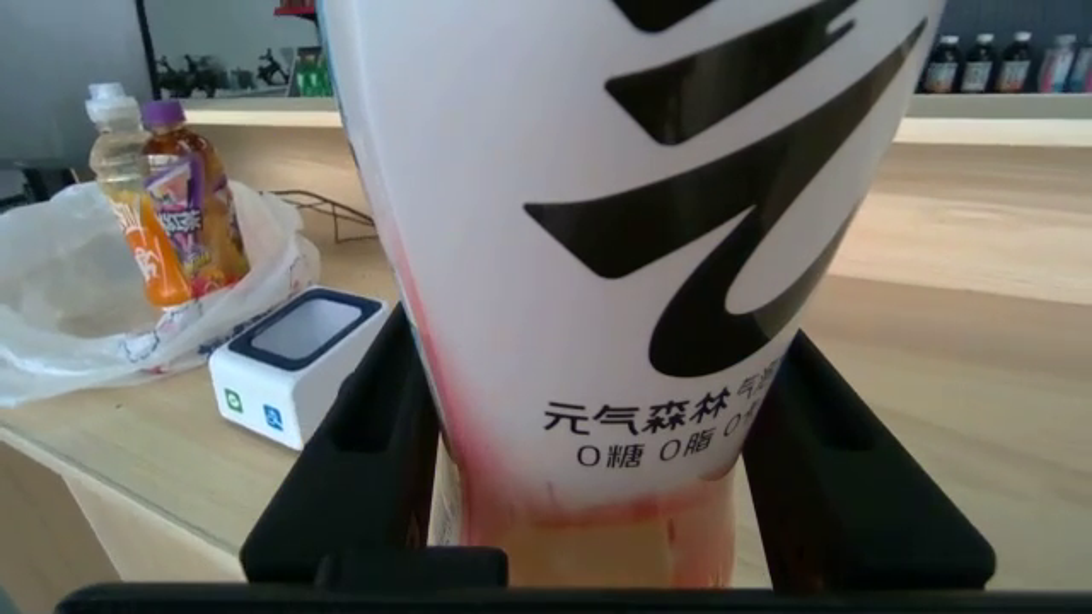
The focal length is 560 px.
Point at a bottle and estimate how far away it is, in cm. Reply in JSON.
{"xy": [120, 162], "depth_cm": 52.9}
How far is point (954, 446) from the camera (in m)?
0.356
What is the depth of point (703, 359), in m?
0.067
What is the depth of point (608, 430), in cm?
7.3
